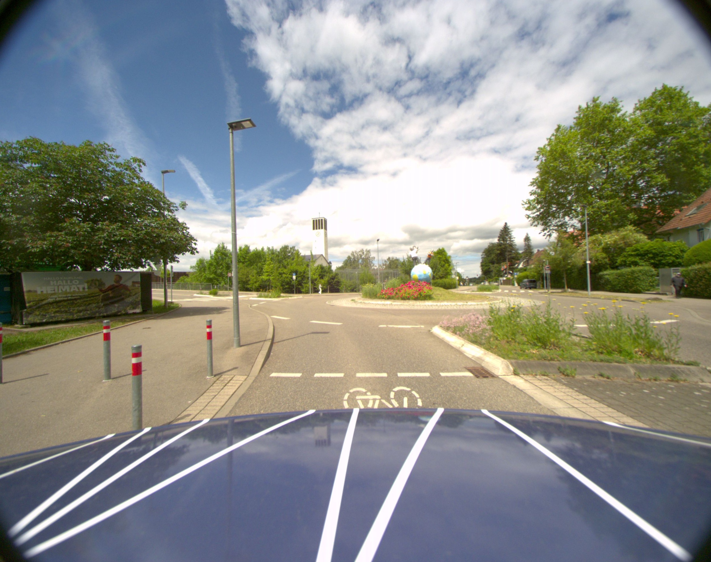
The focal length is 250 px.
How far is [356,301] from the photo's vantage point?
20916 millimetres

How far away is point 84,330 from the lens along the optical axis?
8.62 m

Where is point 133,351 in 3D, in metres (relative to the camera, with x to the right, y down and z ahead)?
(-5.28, 1.61, 5.91)

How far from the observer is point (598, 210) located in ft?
94.0

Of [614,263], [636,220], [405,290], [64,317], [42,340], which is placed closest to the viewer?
[42,340]

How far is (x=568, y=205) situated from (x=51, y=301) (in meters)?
50.1

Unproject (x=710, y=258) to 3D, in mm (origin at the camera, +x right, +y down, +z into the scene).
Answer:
(23133, -1640, 16342)

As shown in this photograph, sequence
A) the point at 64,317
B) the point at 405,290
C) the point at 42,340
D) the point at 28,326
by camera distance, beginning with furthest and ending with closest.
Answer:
1. the point at 405,290
2. the point at 64,317
3. the point at 28,326
4. the point at 42,340

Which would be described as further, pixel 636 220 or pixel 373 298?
pixel 636 220

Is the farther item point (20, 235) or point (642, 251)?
point (642, 251)

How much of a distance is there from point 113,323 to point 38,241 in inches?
140

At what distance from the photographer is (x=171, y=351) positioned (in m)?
5.89

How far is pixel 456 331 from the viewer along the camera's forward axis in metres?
6.06

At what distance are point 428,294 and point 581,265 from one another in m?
24.1

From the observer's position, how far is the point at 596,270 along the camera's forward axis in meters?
28.2

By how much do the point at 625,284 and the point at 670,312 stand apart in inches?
635

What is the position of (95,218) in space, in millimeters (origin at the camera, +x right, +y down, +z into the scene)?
(-12124, -3029, 11584)

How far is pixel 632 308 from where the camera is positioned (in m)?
13.5

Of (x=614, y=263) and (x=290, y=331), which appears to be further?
(x=614, y=263)

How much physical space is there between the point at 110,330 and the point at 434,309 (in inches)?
541

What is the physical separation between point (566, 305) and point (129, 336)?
21.2 metres

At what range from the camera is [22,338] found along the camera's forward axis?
766 cm

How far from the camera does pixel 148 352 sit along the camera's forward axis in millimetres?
5851
